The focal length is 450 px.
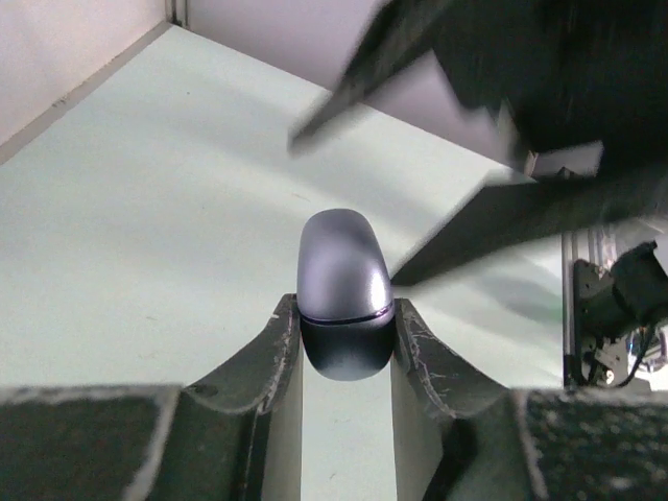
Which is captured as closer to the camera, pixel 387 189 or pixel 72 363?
pixel 72 363

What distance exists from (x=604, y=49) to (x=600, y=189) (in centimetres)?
4.4

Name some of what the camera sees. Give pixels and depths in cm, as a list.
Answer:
- closed lavender charging case [342, 272]: 12.3 cm

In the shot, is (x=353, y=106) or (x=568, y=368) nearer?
(x=353, y=106)

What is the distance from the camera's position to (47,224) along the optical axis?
49.6 cm

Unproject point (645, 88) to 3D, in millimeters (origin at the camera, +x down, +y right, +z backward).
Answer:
(-51, 98, -135)

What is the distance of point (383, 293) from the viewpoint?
12.4cm

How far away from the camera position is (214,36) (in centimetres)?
80.2

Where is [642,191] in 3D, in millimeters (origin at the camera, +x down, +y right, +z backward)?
(-19, 99, -137)

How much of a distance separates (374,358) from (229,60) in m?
0.72

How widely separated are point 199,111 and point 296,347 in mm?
612

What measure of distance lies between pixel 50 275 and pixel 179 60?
39.9cm

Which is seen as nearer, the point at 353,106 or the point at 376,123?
the point at 353,106

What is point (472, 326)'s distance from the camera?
0.55 m

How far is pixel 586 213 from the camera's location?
14.6 cm

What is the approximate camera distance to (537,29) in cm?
14.6

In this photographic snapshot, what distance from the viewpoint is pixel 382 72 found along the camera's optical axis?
142 millimetres

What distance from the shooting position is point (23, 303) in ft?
1.45
